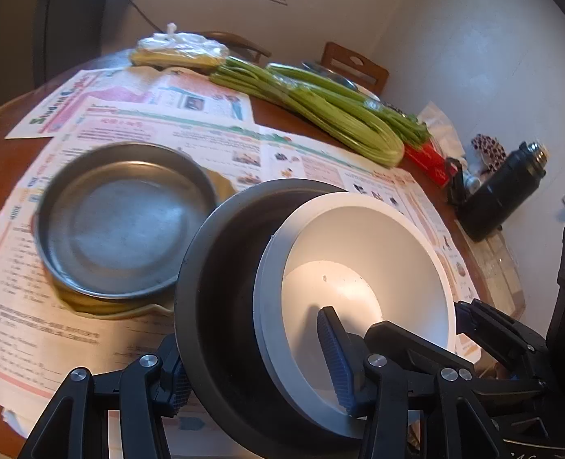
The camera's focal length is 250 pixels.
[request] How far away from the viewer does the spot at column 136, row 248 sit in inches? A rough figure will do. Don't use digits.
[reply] Six inches
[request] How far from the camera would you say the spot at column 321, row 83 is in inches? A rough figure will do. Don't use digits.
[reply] Twenty inches
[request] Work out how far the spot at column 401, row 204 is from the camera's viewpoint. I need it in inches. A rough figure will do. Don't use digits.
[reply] Fifteen inches
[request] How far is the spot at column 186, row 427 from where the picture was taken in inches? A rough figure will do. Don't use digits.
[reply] Four inches
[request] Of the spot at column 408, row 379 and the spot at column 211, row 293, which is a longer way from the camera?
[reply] The spot at column 211, row 293
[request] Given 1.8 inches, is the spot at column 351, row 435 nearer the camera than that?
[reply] No
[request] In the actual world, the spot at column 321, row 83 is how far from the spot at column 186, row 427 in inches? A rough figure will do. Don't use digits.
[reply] Twenty-four inches
